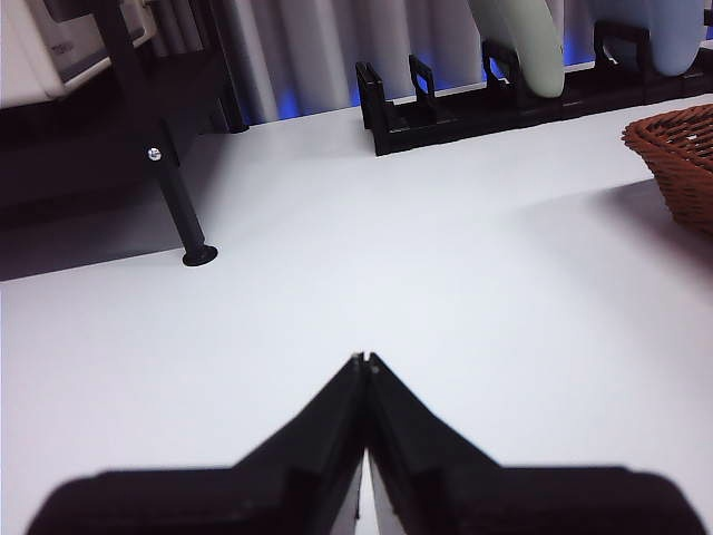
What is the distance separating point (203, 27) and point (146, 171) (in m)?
0.366

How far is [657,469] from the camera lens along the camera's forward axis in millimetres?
212

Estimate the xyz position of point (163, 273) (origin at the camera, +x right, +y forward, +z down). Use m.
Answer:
(-0.162, 0.408, 0.004)

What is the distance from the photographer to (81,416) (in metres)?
0.288

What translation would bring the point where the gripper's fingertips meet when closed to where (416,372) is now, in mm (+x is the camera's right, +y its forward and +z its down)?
(28, 145, 31)

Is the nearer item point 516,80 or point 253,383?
point 253,383

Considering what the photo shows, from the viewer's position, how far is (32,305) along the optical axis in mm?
396

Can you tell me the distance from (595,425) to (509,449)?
42mm

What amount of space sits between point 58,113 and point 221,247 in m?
0.166

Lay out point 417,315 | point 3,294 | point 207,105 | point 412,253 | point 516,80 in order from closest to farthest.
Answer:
point 417,315 < point 412,253 < point 3,294 < point 207,105 < point 516,80

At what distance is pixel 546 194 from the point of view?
426 mm

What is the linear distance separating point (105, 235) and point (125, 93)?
195 millimetres

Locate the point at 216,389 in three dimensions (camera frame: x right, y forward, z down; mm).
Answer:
(-85, 289, 69)

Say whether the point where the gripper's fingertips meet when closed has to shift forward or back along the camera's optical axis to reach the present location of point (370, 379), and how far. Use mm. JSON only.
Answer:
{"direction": "back", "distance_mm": 21}

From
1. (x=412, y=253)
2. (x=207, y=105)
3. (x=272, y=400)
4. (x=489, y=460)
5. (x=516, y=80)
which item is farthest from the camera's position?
(x=516, y=80)

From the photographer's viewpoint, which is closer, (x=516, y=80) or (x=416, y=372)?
(x=416, y=372)

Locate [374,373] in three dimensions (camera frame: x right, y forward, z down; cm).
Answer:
(0.2, 11.5, 2.4)

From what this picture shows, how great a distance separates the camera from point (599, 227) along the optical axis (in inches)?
14.59

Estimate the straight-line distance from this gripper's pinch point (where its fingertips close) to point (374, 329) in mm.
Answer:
180

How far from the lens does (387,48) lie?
0.717 meters

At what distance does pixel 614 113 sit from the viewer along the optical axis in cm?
56.0

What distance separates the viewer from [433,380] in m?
0.271

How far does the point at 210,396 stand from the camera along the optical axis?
286 mm

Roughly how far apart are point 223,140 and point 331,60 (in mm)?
191

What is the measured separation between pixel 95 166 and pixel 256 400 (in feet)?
0.673

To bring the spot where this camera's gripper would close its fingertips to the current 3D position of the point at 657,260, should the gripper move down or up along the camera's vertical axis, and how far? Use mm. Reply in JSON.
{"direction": "up", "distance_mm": 32}
